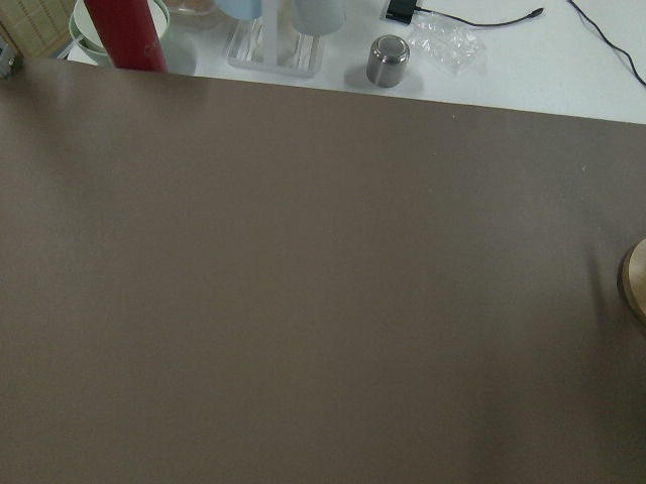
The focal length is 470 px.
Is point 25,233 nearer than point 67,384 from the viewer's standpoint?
No

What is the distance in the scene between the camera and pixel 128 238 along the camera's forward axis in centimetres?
46.2

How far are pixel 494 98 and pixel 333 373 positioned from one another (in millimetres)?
510

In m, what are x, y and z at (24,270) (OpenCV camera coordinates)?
(-0.281, 0.024, 0.441)

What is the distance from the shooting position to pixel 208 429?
397 mm

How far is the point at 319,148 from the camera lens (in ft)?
1.721

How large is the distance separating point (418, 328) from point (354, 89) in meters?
0.395

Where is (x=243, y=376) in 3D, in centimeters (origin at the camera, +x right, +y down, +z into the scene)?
(-7.1, 11.7, 41.6)

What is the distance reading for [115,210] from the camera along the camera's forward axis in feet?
1.553

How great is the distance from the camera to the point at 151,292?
441mm

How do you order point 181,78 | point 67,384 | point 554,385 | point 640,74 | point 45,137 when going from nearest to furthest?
1. point 67,384
2. point 554,385
3. point 45,137
4. point 181,78
5. point 640,74

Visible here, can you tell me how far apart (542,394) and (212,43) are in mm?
628

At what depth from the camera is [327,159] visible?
51.9 cm

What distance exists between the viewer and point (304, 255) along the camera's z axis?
0.468 m

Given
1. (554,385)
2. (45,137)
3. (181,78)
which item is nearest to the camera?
(554,385)

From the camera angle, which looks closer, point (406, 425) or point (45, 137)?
point (406, 425)

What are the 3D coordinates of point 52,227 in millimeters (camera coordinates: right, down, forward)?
(-266, -17, 461)

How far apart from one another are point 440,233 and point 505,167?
12.0cm

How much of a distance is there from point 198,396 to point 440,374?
0.217 metres

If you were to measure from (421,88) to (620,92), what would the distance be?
32.5 centimetres

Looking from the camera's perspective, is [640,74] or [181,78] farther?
[640,74]

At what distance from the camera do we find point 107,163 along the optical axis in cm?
49.6

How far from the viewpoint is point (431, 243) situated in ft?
1.592
